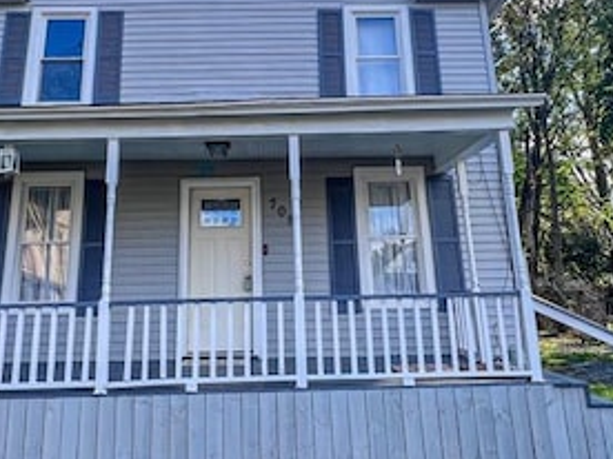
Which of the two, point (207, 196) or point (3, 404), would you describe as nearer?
point (3, 404)

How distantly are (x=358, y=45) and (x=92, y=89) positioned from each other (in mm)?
3538

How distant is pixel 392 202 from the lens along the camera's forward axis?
7.47 m

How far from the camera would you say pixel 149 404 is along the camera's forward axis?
17.1ft

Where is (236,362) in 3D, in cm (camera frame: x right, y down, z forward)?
(-81, 140, 662)

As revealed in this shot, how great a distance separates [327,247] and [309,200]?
24.2 inches

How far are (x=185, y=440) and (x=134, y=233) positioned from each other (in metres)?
2.76

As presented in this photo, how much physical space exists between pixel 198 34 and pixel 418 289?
428 centimetres

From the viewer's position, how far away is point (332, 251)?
284 inches

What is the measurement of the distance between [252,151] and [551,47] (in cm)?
1457

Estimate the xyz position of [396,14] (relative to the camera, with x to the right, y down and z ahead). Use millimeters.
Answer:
(1192, -2962, 7610)

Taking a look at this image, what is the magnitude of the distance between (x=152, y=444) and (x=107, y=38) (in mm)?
4897

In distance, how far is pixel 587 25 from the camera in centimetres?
1768

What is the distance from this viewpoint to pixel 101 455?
203 inches

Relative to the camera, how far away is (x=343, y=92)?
24.0 ft

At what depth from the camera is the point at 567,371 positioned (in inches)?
463

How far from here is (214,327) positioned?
17.8ft

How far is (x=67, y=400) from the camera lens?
16.9 ft

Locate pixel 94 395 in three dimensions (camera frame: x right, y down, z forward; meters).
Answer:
(-1.88, 1.40, 5.20)

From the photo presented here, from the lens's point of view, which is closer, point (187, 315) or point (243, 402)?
point (243, 402)
